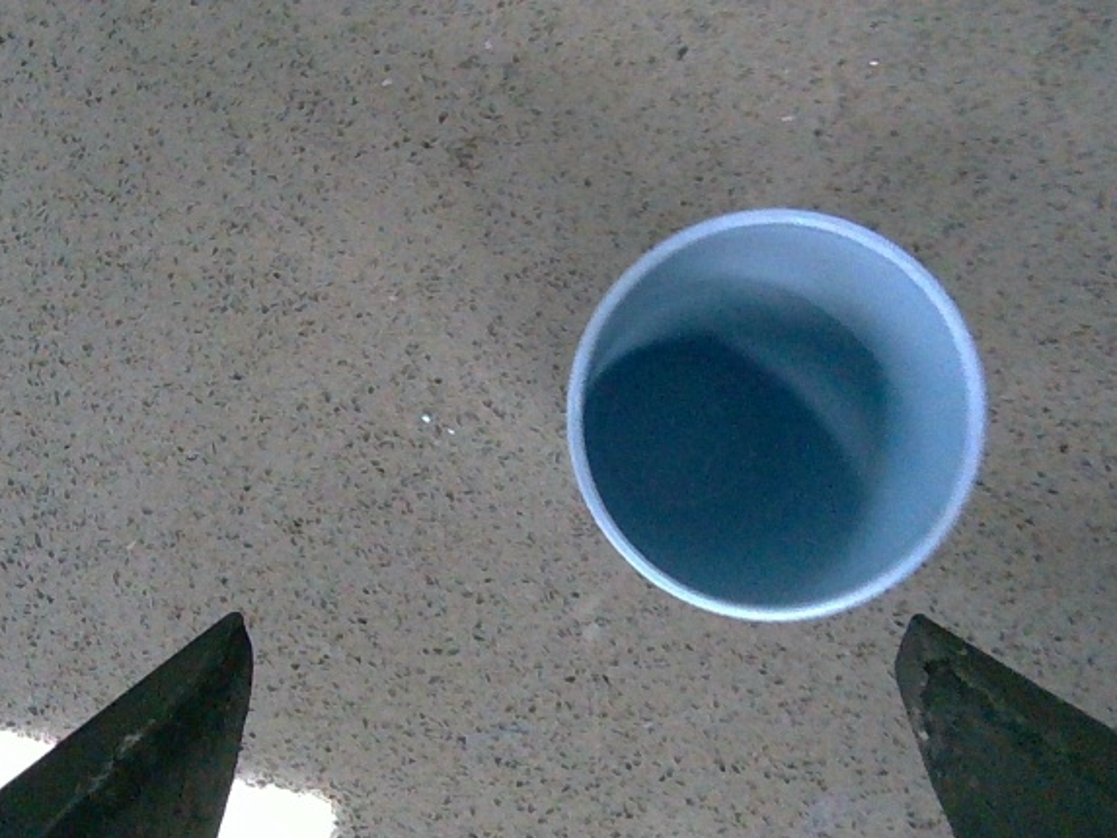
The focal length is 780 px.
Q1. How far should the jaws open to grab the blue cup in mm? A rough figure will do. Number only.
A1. 76

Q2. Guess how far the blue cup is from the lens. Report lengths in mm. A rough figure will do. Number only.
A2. 241

